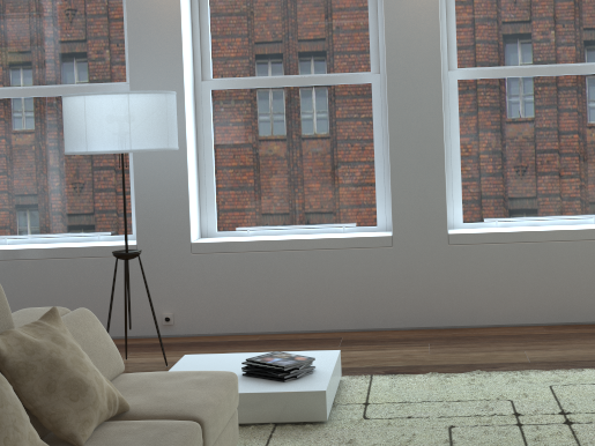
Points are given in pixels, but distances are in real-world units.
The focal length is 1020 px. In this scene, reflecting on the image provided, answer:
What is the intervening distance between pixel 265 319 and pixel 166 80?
185 cm

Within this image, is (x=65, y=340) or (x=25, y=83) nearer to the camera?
(x=65, y=340)

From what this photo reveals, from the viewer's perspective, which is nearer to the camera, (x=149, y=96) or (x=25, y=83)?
(x=149, y=96)

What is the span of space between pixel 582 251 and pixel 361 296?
63.1 inches

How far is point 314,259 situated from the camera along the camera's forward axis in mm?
7365

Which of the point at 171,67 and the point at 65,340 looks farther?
the point at 171,67

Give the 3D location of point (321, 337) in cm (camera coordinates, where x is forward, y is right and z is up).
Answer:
(722, 17, -80)

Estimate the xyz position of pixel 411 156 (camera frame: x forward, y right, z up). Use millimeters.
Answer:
(7212, 811, 470)

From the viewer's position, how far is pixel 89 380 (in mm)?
3847

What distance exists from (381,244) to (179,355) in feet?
5.23

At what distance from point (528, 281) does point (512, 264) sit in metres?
0.17

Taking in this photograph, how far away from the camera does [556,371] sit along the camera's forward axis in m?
5.82

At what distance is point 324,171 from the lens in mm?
7633

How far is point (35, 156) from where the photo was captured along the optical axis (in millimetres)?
7883

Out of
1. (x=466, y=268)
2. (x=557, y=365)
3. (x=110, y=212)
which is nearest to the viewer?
(x=557, y=365)

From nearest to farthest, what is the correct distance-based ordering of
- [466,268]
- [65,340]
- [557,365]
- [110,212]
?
[65,340]
[557,365]
[466,268]
[110,212]

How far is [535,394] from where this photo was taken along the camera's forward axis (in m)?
5.37

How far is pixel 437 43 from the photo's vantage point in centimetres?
711

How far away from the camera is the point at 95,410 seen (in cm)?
381

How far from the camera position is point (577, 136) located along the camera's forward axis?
7.38m

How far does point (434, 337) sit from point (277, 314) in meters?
1.17

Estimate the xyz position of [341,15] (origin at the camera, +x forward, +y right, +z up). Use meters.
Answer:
(7.54, 0.33, 1.54)

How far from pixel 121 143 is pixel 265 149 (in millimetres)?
1682
